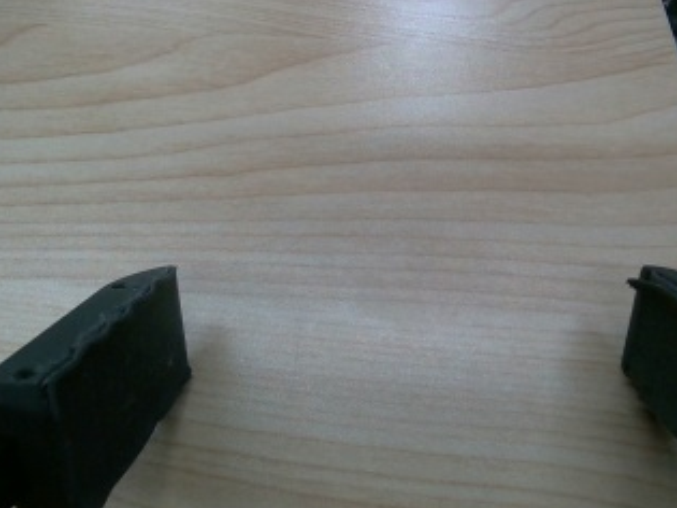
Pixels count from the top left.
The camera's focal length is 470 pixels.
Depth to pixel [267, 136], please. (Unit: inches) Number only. 5.0
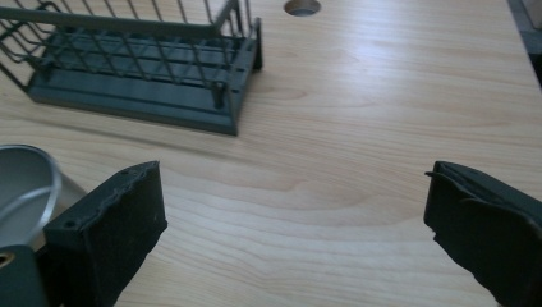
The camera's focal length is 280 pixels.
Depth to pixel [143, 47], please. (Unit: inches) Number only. 10.8
